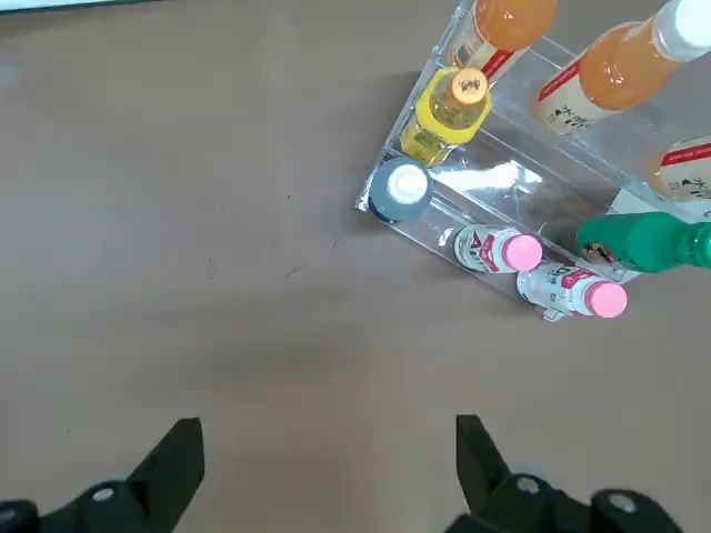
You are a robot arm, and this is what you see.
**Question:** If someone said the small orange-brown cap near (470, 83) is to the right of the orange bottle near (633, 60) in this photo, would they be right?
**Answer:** No

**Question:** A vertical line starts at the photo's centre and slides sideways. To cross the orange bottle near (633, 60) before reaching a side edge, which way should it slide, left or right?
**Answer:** Right

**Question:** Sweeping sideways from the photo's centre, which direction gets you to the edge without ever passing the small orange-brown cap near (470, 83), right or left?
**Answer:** Left

